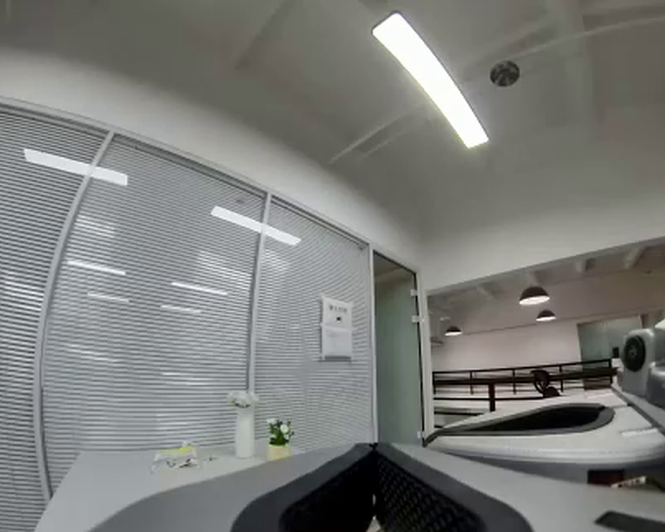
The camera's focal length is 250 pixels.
What depth does the camera see the surface at column 294, row 167 at? Roughly is fine. Spell it out. two hundred twenty-two centimetres
Which one's further back, the surface at column 484, row 263 or the surface at column 385, row 101? the surface at column 484, row 263
The surface at column 514, row 265 is how far from the camera? Roughly is fine. Spell it out. two hundred twenty-nine centimetres
